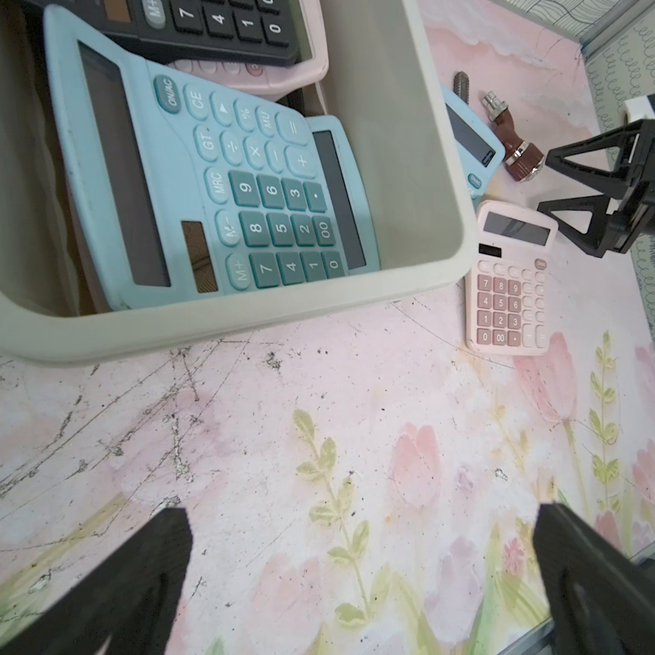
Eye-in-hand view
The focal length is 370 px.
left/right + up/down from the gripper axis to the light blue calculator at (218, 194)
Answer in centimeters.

left by 7.3cm / up by 5.7cm

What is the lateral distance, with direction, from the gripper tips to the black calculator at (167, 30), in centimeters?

left by 10.5cm

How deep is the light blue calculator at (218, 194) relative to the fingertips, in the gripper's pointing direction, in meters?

0.129m

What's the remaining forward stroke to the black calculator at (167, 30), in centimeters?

17.9cm

